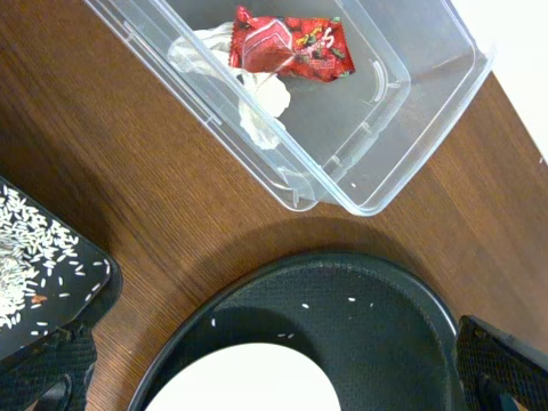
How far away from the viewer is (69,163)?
0.904ft

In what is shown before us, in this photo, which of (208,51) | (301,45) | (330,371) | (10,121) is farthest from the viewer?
(330,371)

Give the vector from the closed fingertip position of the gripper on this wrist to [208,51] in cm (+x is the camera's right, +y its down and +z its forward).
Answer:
(-3.8, -12.2, 11.7)

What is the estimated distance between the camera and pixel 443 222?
0.408m

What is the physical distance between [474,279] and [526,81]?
23.1 centimetres

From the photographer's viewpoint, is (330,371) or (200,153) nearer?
(200,153)

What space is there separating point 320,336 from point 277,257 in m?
0.088

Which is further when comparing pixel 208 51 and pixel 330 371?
pixel 330 371

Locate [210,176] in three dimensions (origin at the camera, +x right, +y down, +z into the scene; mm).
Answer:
(-53, -24, 314)

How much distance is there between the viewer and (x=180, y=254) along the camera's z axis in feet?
1.004

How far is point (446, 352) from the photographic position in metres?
0.401

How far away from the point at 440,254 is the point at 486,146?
141mm

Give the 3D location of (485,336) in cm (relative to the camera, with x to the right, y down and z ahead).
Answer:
(4.7, 2.9, 8.2)

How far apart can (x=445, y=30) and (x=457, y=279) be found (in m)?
0.265

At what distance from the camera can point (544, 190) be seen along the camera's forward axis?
46.7 centimetres

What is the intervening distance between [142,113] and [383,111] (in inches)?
8.82

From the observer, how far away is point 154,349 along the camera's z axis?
300 mm

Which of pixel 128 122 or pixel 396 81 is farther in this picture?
pixel 396 81

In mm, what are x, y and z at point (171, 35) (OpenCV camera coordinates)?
(-75, -125, 274)

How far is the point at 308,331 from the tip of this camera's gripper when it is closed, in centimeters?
26.6

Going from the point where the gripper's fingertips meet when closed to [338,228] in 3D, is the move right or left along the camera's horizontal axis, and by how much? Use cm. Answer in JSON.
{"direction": "right", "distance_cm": 6.2}

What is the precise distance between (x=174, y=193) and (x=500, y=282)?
39.6 cm

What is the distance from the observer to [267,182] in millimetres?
331

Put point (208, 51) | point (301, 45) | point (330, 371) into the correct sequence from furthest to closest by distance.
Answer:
point (330, 371), point (301, 45), point (208, 51)

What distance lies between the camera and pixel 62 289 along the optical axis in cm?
27.0

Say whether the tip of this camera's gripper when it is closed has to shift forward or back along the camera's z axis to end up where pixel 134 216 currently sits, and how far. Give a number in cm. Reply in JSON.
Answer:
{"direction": "forward", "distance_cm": 19.8}

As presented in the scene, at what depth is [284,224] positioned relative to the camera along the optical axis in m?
0.339
